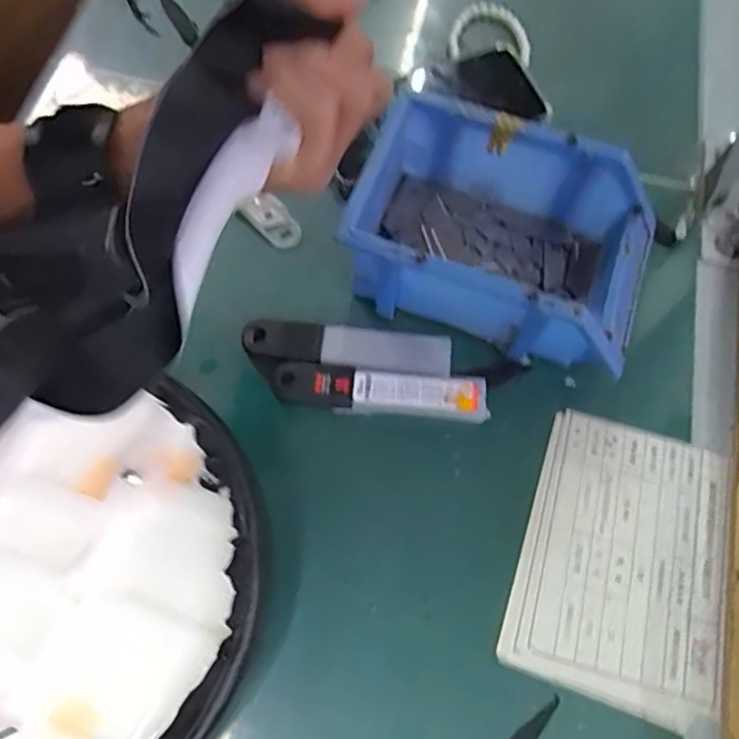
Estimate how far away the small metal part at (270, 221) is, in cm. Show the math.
Edge pixels: (250, 198), (297, 245)
Physical size ≈ 4.4 cm
Size in pixels = √((297 - 250)² + (245 - 198)²) = 66 px
Focal length ≈ 620 px
Distance from the camera = focal length · physical size / size in pixels = 620 · 4.4 / 66 = 41.3 cm
